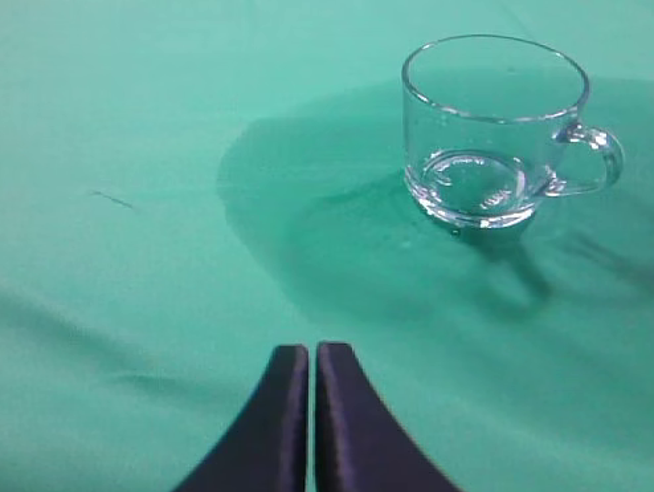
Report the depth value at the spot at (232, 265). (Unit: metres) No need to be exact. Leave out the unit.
0.33

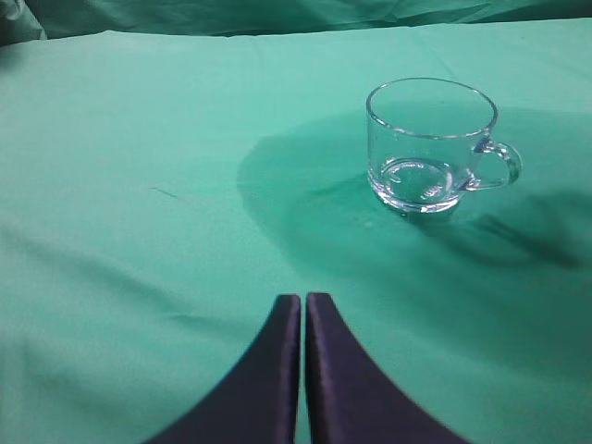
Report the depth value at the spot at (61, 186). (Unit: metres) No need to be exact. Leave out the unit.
0.39

